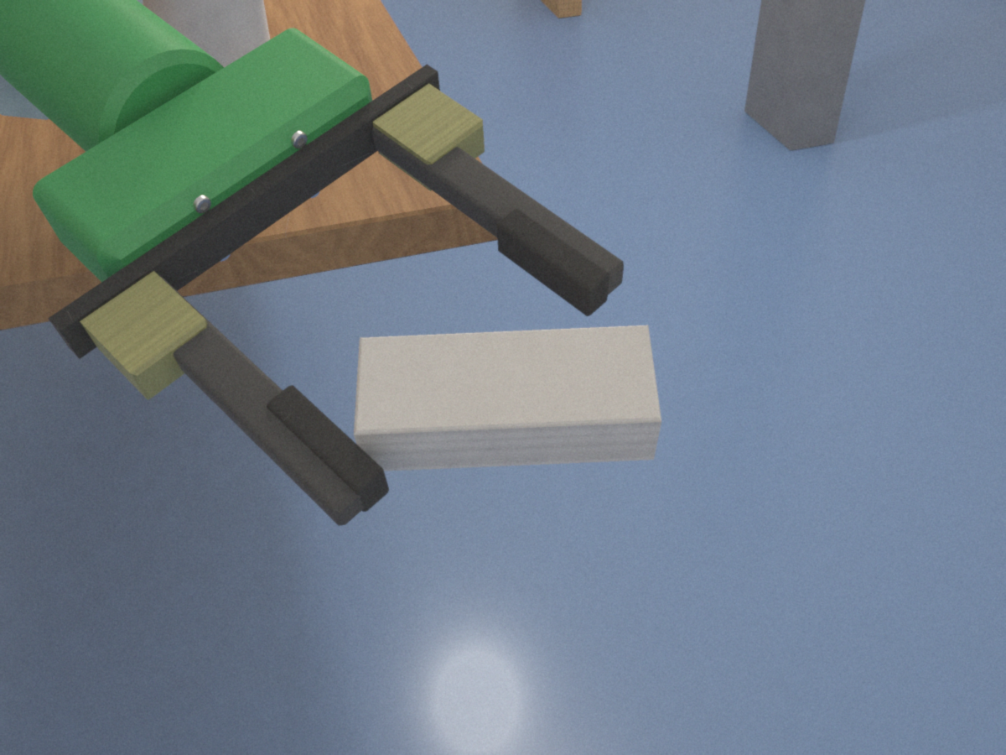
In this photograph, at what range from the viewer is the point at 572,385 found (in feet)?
0.752

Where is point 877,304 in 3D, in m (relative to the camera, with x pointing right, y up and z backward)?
(0.666, 0.129, -1.724)

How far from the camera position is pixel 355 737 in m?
1.106

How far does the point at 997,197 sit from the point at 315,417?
2.102 m

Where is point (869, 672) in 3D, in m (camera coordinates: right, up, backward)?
(0.439, -0.353, -1.159)

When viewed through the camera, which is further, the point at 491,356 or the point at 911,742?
the point at 911,742

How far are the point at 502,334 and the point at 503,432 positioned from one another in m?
0.026

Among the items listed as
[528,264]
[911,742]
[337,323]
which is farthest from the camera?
[337,323]

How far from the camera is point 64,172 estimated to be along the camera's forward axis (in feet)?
0.881

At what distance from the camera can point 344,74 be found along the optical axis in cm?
28.7

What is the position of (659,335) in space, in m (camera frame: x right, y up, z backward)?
(0.269, 0.073, -1.668)

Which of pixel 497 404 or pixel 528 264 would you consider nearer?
pixel 497 404

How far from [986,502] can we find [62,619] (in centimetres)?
125.6

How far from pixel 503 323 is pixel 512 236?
144.1cm

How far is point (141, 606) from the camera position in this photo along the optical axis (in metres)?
1.251

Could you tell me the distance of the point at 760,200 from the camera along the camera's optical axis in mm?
2007

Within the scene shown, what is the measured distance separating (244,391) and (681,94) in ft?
7.679

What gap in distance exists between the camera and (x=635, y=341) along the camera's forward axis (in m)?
0.236

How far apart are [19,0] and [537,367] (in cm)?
20.5

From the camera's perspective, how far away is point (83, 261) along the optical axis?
0.276 m

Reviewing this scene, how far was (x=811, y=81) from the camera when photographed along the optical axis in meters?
2.069

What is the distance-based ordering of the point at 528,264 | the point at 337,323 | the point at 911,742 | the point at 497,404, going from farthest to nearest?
the point at 337,323 > the point at 911,742 > the point at 528,264 > the point at 497,404
